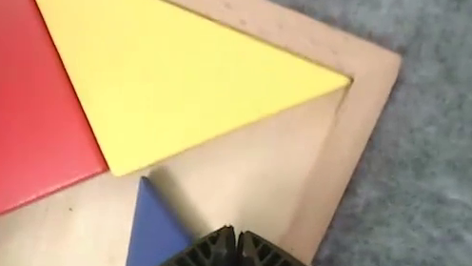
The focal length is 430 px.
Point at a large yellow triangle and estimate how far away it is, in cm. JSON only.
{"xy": [167, 78], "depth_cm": 11.7}
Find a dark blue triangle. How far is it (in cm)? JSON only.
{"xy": [158, 237], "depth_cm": 12.3}
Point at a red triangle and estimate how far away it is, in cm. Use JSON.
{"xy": [25, 137], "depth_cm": 12.3}
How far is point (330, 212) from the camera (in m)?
0.122
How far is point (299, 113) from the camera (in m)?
0.122
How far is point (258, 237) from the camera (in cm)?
11.9
